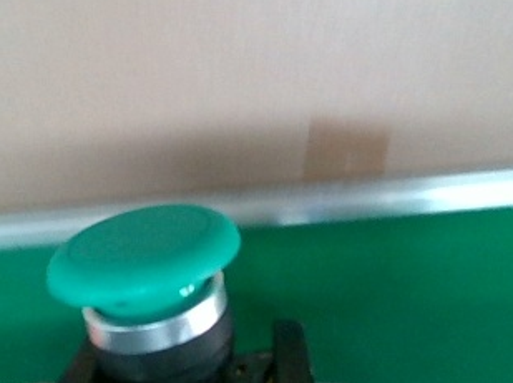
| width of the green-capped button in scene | 3.9 cm |
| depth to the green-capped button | 12.4 cm |
